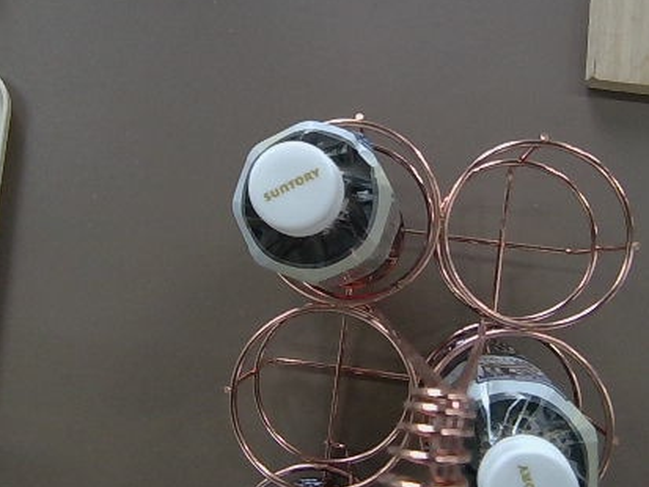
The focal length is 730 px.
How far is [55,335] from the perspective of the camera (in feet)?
1.526

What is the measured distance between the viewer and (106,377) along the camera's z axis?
1.510 feet

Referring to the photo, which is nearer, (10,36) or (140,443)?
(140,443)

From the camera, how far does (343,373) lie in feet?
1.495

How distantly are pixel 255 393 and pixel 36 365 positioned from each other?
13.8cm

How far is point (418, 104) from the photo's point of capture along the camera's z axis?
1.570 ft

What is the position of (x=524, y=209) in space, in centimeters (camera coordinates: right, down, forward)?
(12.8, -2.2, 46.7)

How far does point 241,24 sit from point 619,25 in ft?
0.828

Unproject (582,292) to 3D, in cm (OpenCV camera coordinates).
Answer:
(16.2, 3.1, 45.8)

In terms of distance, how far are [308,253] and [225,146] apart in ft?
0.653

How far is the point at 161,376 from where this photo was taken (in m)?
0.459

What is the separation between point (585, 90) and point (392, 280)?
18.0 cm

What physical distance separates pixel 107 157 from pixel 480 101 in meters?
0.247

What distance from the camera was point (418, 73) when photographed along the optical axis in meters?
0.482

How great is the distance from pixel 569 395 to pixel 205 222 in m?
0.253

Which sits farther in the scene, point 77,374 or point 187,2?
point 187,2

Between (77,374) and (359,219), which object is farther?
(77,374)

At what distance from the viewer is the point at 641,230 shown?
0.463 metres

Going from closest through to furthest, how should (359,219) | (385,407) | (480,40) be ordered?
1. (359,219)
2. (385,407)
3. (480,40)

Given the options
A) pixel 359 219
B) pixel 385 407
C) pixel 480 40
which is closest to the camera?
pixel 359 219

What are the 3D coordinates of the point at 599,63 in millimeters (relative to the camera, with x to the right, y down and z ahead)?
(180, -118, 471)

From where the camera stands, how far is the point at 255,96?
483 millimetres

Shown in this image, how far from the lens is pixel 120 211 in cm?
47.5
